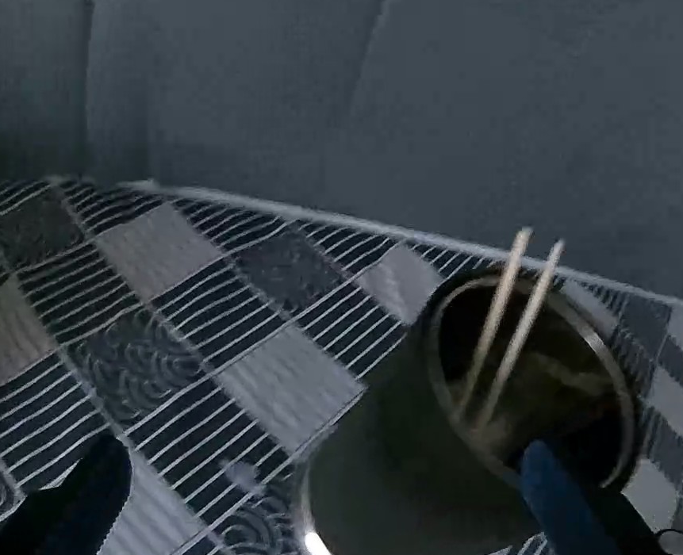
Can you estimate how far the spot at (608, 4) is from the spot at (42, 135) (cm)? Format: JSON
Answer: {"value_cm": 46.9}
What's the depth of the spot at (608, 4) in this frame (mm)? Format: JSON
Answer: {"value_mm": 285}
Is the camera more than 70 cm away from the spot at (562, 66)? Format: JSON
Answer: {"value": false}
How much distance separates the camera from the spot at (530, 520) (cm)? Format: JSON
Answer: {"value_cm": 14.6}
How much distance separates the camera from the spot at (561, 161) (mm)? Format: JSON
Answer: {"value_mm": 398}
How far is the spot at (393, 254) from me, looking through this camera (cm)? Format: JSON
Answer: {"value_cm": 44.3}
